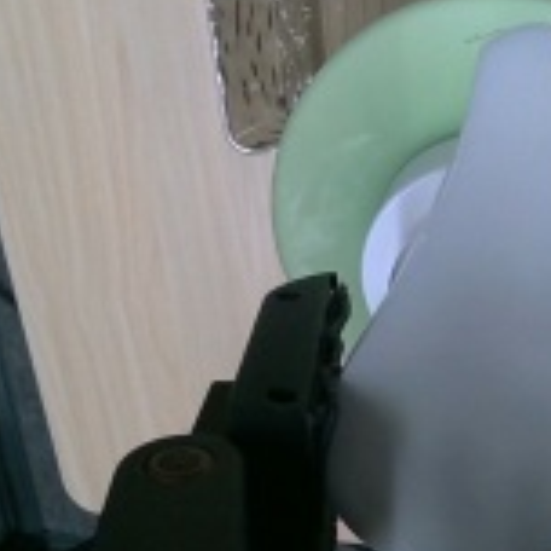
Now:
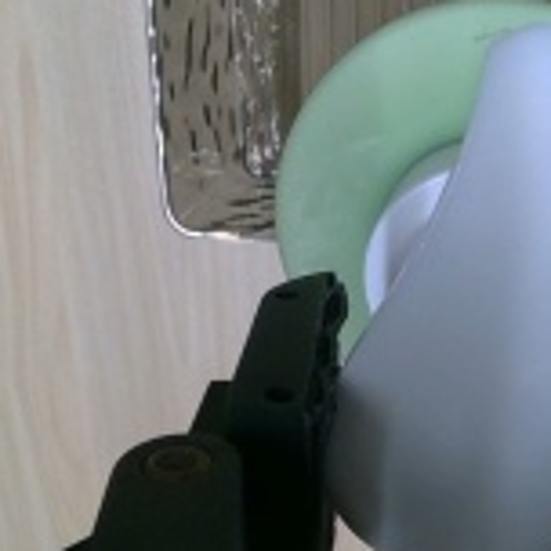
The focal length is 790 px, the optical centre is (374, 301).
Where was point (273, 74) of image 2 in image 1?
[306, 42]
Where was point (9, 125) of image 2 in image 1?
[110, 96]
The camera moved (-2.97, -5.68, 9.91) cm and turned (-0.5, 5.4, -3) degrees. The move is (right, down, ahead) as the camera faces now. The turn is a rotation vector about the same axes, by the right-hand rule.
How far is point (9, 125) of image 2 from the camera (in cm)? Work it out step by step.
Same point in image 1: (110, 96)
Lens distortion: small
Without the rotation = (110, 96) rotated by (0.5, -5.4, 3) degrees = (35, 65)
Parallax in y = 65 - 125 = -60 px
Pixels from centre = 65 - 301 = -236 px
Depth = (focal length × move down - pixels from centre × move ahead) / parallax = (790 × (-5.68) - (-236) × 9.91) / (-60) = (-4487.2 - (-2338.76)) / (-60) = -2148.44 / (-60) = 35.8 cm
